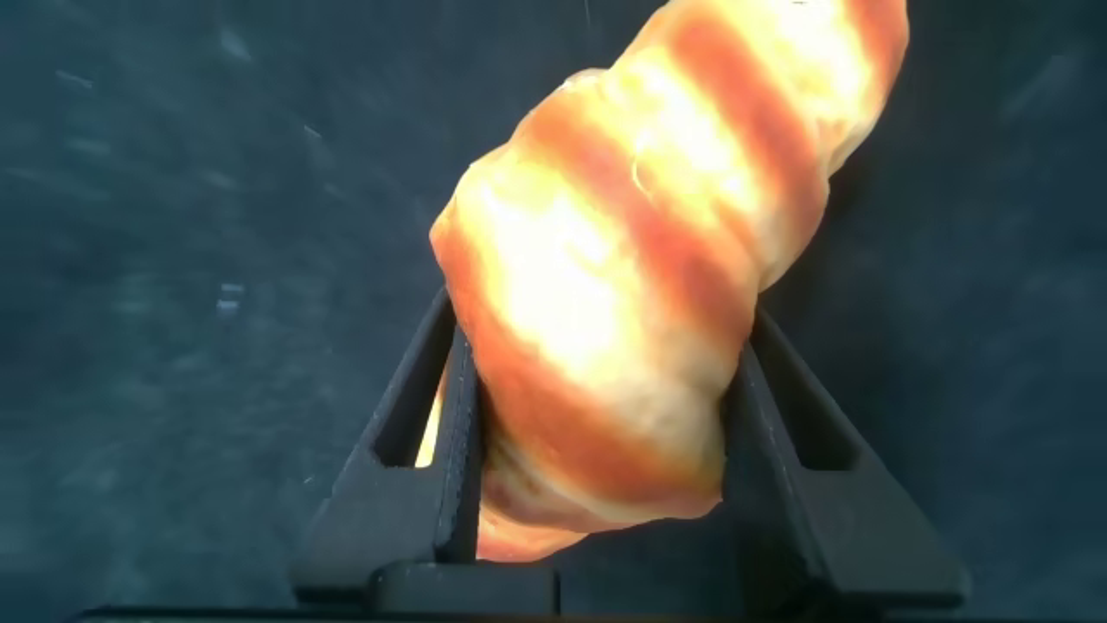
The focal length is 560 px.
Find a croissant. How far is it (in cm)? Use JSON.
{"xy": [620, 227], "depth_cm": 8.7}
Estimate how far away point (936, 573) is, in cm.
6.6
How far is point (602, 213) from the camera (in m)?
0.09
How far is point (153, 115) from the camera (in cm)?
16.1
